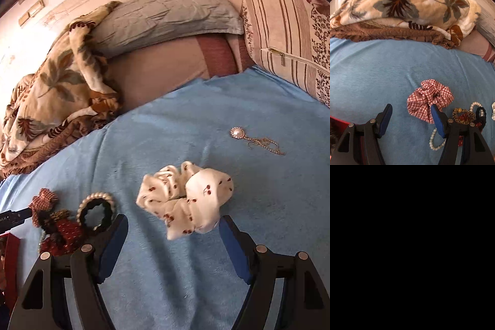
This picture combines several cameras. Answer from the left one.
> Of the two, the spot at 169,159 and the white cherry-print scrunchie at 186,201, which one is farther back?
The more distant is the spot at 169,159.
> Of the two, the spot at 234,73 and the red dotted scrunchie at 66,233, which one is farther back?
The more distant is the spot at 234,73.
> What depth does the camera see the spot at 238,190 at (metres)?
The spot at 238,190 sits about 0.149 metres away.
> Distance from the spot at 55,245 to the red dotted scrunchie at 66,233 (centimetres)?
They're about 2.4 centimetres apart.
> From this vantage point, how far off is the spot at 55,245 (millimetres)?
Around 141 millimetres.
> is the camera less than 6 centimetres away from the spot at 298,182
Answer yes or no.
No.
